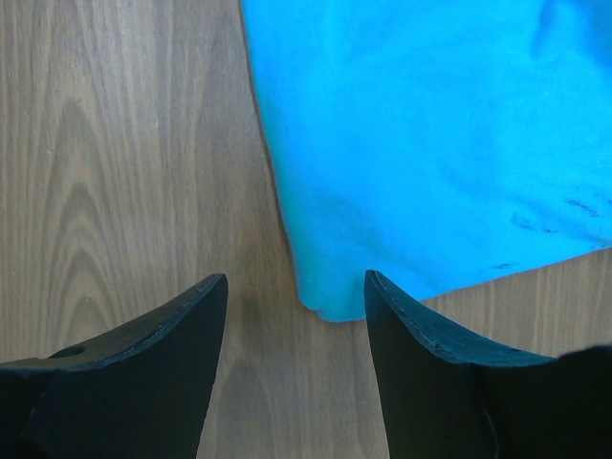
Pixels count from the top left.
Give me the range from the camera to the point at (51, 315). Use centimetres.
16.9 centimetres
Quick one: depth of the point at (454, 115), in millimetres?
177 millimetres
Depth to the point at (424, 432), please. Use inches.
3.0 inches
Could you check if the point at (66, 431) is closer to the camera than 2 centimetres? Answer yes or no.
No
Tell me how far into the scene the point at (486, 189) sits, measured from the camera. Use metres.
0.180 metres
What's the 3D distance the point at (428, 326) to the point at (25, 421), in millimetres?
77 millimetres
